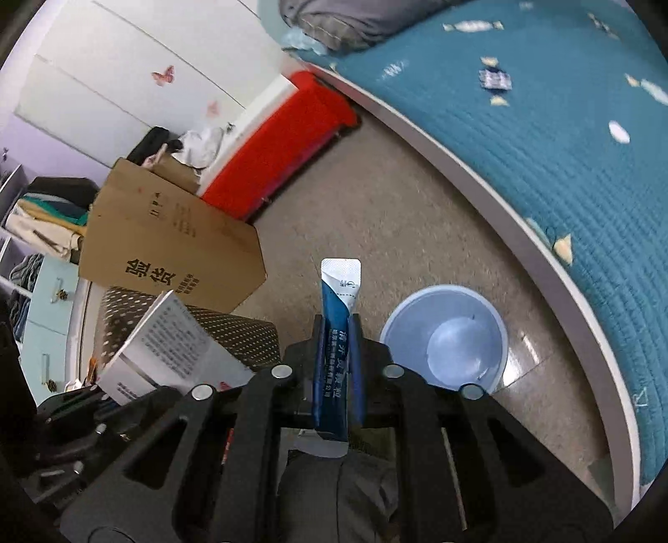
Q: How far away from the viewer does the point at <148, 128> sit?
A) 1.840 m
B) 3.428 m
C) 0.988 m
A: C)
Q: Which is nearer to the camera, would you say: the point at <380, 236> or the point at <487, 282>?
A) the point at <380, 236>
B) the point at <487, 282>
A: B)
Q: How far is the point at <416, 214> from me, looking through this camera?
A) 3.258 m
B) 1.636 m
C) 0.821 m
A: C)
